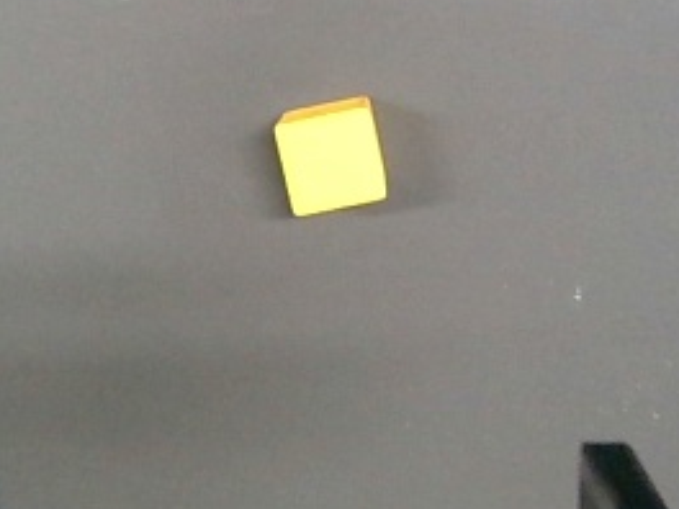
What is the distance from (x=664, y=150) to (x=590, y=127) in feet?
0.146

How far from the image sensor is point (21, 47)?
558mm

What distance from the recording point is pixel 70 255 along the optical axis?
59.0cm

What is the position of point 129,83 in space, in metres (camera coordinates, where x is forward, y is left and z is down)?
(0.561, 0.120, -0.098)

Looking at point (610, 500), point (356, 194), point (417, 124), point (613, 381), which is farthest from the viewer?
point (613, 381)

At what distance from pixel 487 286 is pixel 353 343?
8.5 centimetres

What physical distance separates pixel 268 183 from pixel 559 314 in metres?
0.185

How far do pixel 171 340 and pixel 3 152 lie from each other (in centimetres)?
14.7

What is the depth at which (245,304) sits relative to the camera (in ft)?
1.949

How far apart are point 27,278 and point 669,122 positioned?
0.384 m

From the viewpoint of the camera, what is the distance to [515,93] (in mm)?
556

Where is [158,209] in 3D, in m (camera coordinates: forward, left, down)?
(0.580, 0.105, -0.027)

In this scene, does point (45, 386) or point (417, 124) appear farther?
point (45, 386)

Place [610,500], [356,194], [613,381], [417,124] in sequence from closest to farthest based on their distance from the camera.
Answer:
[610,500] → [356,194] → [417,124] → [613,381]

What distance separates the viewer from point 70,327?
0.602 meters

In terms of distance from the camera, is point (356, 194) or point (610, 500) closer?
point (610, 500)

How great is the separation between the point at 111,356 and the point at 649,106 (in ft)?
1.133

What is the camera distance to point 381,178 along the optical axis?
0.523 meters

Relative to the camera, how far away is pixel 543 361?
597 mm

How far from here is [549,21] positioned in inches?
21.43

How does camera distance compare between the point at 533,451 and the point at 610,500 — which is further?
the point at 533,451

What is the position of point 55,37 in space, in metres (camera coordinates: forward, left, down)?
(0.556, 0.162, -0.124)

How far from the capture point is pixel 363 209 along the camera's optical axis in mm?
576
